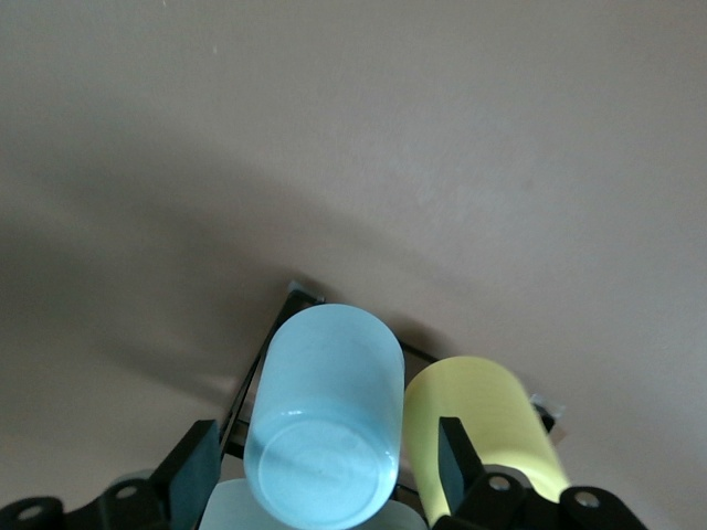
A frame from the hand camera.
- d(the surface at (388,289), the surface at (73,385)): 237mm.
- the surface at (588,191) distance from lens: 309mm.
- the surface at (388,289) camera depth: 311mm.
- the surface at (231,369)–the surface at (677,128) distance: 366mm.
- the surface at (645,339) depth beyond the surface at (273,457): 180mm.
- the surface at (73,385) distance from lens: 305mm.
- the surface at (677,128) camera distance: 305mm.
